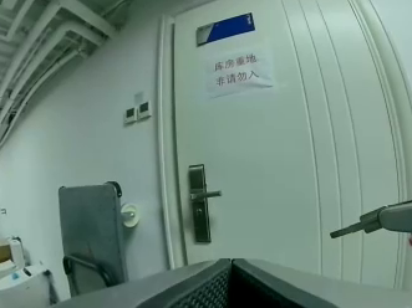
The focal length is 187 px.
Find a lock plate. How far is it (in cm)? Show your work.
Position in the image: (197, 203)
Opposite edges: (201, 163), (209, 243)
Size in pixels = sqrt((209 - 201)^2 + (243 - 163)^2) = 80 px
Physical size: about 33.5 cm
Distance = focal length * physical size / size in pixels = 187 * 33.5 / 80 = 78.3 cm
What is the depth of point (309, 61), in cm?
65.7
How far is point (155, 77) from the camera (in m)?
0.941
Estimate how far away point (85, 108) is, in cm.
118.4
